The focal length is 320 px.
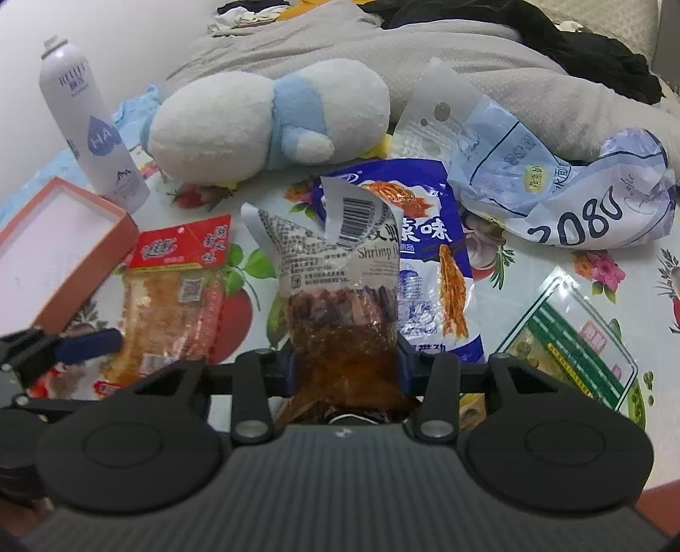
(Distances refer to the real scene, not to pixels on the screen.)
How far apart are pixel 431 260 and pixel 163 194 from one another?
0.952 ft

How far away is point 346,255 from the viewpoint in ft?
0.377

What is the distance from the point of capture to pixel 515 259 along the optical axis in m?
0.211

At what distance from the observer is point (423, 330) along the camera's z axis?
0.551 ft

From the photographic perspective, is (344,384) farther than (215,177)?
No

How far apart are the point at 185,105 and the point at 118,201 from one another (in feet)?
0.484

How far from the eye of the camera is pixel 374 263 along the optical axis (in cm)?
11.7

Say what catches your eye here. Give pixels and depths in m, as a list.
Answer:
- brown pack [340, 323]: 0.110 m

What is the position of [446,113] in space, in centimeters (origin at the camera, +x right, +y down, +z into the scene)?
(9.6, -14.3, 26.6)

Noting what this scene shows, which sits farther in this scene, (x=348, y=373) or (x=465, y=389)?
(x=348, y=373)

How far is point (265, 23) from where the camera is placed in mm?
1168

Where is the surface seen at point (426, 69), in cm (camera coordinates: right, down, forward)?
(8.1, -19.2, 26.3)

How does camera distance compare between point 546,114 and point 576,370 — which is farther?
point 546,114

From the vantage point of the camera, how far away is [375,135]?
0.841 feet

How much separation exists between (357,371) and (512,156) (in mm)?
253

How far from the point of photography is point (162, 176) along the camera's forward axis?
330mm

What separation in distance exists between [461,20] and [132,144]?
0.594 m

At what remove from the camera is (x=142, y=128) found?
0.272 m
